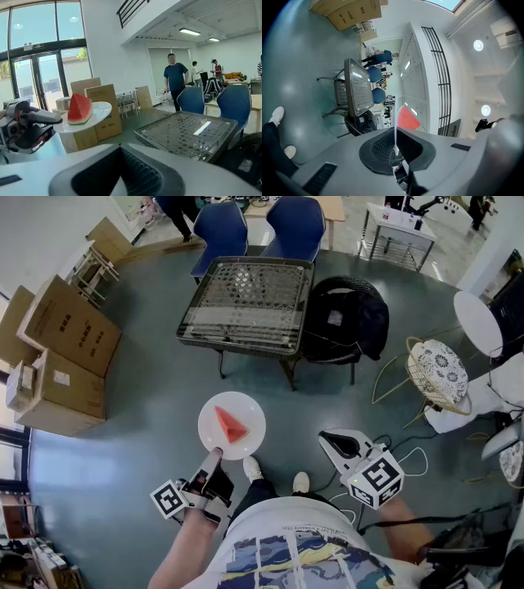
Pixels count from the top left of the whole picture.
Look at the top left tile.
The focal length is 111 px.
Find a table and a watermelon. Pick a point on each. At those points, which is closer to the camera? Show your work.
Table: pixel (186, 129), depth ≈ 77.1 cm
Watermelon: pixel (79, 108), depth ≈ 24.4 cm
Depths: 24.4 < 77.1
Closer: watermelon
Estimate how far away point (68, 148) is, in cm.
201.3
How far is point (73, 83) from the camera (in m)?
2.396
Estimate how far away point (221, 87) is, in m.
1.743
